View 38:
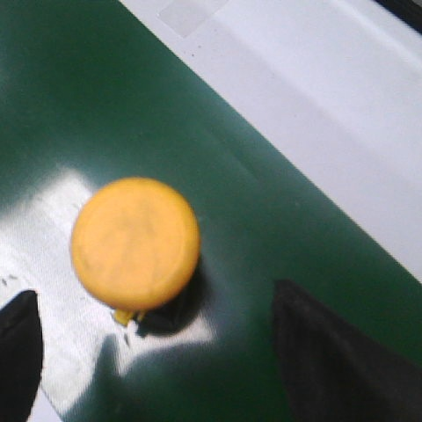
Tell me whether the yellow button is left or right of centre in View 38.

Left

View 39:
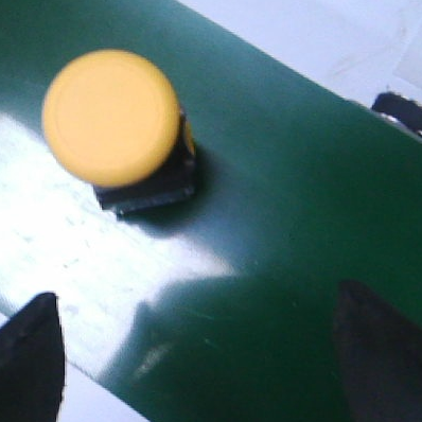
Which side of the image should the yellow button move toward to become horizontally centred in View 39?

Right

